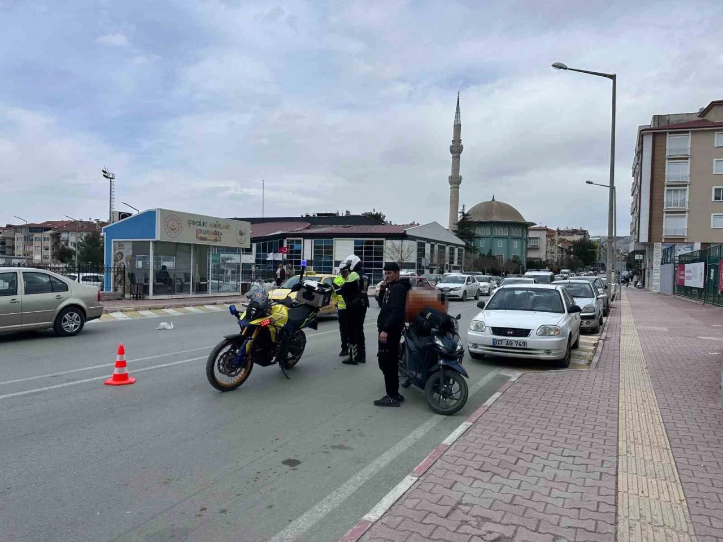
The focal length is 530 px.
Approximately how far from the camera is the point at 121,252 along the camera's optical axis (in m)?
22.5

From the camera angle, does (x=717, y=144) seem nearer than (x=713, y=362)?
No

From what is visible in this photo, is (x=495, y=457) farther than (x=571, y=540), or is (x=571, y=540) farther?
(x=495, y=457)

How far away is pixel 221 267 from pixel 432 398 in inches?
848

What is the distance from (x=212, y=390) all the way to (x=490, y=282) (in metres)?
34.4

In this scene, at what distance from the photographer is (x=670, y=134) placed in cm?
5512

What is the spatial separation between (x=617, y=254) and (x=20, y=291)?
62.9 m

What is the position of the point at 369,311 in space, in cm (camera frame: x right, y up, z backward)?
(31, -155, -2031)

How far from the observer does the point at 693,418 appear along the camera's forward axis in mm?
6078

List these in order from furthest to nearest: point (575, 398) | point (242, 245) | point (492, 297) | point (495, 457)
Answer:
point (242, 245) → point (492, 297) → point (575, 398) → point (495, 457)

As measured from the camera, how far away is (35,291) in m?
11.2

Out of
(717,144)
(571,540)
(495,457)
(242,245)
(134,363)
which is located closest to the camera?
(571,540)

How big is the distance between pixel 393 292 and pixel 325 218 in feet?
199

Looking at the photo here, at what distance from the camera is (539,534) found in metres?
3.37

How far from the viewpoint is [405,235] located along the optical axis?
5112 centimetres

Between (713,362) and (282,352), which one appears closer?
(282,352)

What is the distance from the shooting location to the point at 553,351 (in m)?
8.86

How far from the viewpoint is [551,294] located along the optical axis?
34.4 ft

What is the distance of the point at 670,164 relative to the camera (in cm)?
5534

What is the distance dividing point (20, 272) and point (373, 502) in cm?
1030

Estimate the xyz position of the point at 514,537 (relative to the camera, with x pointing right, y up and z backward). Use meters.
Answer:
(0.96, -1.68, -3.34)

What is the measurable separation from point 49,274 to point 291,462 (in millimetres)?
9419

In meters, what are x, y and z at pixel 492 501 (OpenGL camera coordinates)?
(0.95, -1.67, -3.83)
